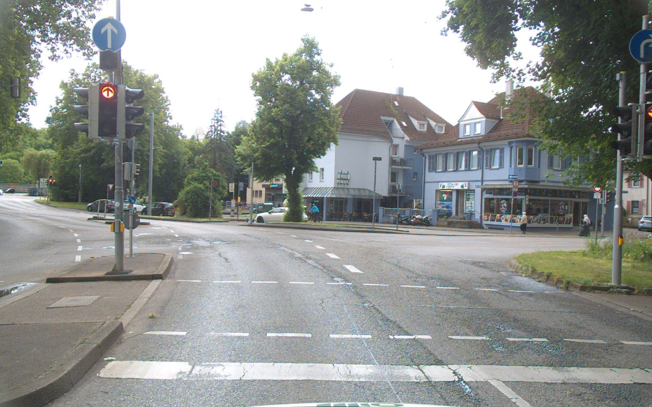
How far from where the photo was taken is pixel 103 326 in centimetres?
587

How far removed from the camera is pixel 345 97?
64.2 metres

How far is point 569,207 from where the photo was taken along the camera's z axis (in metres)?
45.9

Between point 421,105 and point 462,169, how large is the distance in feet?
61.0

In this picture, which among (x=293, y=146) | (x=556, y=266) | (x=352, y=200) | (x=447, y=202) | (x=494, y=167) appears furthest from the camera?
(x=352, y=200)

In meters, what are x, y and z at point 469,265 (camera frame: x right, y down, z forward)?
(3.76, 1.69, 14.91)

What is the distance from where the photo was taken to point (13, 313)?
23.9ft

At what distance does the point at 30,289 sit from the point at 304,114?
92.9ft

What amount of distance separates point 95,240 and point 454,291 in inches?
578

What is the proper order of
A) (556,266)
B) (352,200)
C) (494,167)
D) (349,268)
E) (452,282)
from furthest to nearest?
(352,200) > (494,167) > (556,266) > (349,268) > (452,282)

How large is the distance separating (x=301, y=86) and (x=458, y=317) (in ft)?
97.0

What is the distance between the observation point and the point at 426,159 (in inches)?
2160

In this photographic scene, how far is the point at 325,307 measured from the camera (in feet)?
26.4

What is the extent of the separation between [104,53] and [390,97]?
5794 cm

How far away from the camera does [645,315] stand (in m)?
8.27

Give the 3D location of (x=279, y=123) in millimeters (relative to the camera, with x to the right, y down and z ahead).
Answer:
(-3427, -4832, 36489)

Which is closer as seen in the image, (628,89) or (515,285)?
(515,285)

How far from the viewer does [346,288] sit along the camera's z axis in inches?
382

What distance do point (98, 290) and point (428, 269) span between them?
756cm

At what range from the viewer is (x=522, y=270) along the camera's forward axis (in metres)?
14.0

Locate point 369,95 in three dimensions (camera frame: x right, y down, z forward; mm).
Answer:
(4480, -11605, 63972)

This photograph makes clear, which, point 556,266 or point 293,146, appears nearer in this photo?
point 556,266
